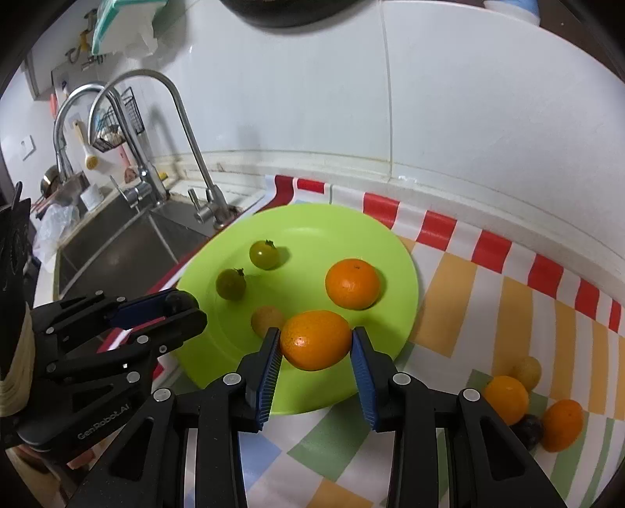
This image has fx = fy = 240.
Question: Pixel (374, 463) is how far from the camera? Round it.
Answer: about 11 cm

Question: between pixel (145, 167) and pixel (141, 285) which is further from camera
Answer: pixel (145, 167)

Question: Tell me how far into the scene pixel (476, 422) sits, measured from the camera. Round it.
Answer: about 5 cm

Question: distance camera pixel (274, 471)
Round it.
Answer: about 11 cm

